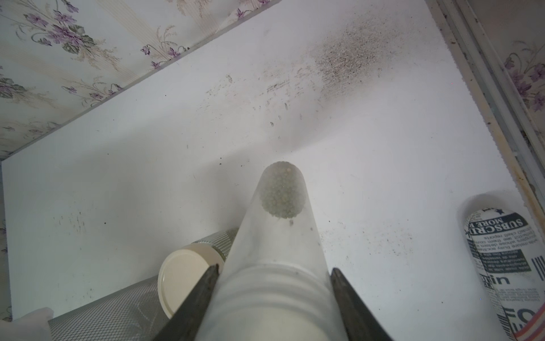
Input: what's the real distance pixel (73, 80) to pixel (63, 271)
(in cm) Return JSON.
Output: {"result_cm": 42.6}
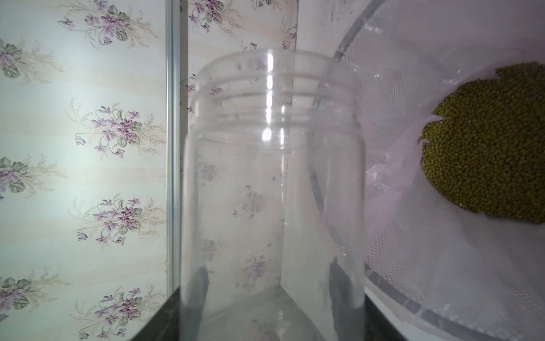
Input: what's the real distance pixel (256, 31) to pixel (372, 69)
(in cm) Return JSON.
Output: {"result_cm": 55.1}
